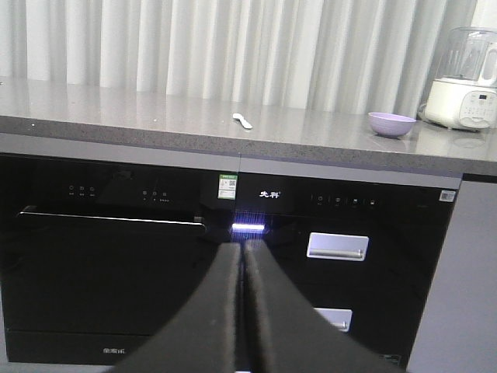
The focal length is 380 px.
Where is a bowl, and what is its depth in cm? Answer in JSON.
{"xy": [387, 124], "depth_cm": 109.4}
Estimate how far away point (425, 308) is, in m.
1.126
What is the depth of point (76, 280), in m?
1.004
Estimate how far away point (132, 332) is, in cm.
107.3
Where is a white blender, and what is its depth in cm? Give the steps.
Position in the image: (461, 102)
Edges: (460, 27), (460, 128)
Size in the image = 128 - 27 = 101 px
Real size: about 38.0 cm
Depth = focal length * real size / size in the image = 380 * 38.0 / 101 = 143.0 cm
